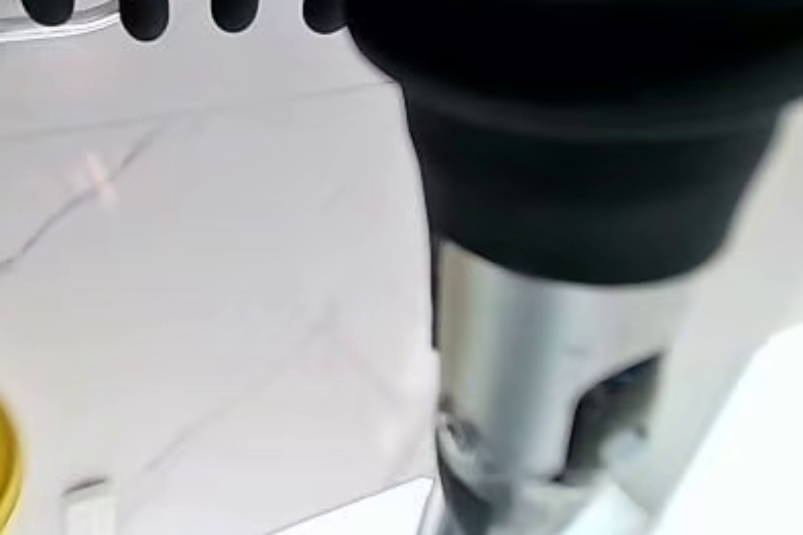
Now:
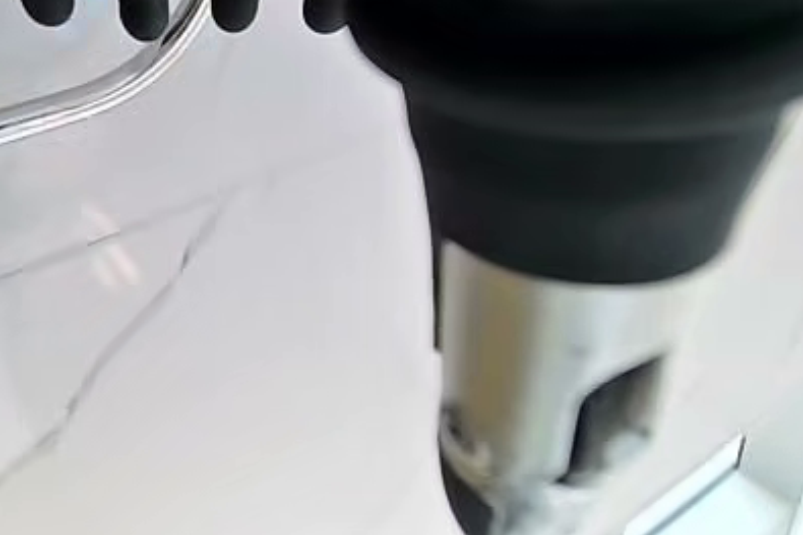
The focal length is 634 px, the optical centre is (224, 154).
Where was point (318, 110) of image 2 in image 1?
[251, 71]
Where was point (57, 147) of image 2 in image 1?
[52, 55]
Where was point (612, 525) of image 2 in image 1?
hidden
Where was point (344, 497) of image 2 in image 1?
[221, 372]
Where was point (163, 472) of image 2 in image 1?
[86, 314]
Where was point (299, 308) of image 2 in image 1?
[211, 217]
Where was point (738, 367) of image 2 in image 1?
hidden
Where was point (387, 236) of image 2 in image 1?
[290, 179]
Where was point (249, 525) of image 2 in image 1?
[143, 372]
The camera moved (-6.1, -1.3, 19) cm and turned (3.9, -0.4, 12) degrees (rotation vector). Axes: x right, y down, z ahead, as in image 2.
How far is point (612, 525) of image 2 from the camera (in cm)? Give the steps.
Match in image 1: hidden, so can't triangulate
Depth by eye ≈ 99.9 cm
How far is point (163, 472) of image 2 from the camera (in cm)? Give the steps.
Match in image 1: (86, 314)
Lens distortion: small
Corrected for the turn = (86, 314) rotated by (-3.9, 0.4, -12) degrees = (129, 386)
Shift in y = 386 − 472 = -86 px
Pixels from centre = 386 − 154 = 232 px
Depth = (focal length × move down − pixels from centre × move ahead) / shift = (634 × (-1.3) − 232 × 19) / (-86) = (-824.2 − 4408) / (-86) = -5232.2 / (-86) = 60.8 cm
